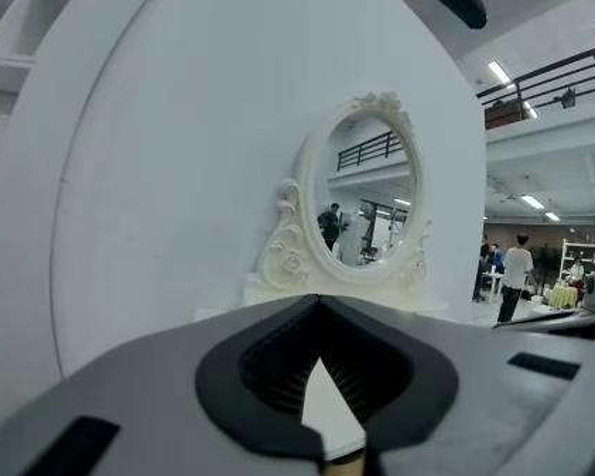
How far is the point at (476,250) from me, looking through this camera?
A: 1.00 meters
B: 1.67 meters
A
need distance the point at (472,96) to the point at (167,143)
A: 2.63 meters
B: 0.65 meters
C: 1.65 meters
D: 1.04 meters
C
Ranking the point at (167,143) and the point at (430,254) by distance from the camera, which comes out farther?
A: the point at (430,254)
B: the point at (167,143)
A
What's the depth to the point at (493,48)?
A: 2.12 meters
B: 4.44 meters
A
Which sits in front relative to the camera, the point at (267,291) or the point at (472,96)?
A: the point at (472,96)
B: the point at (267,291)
B
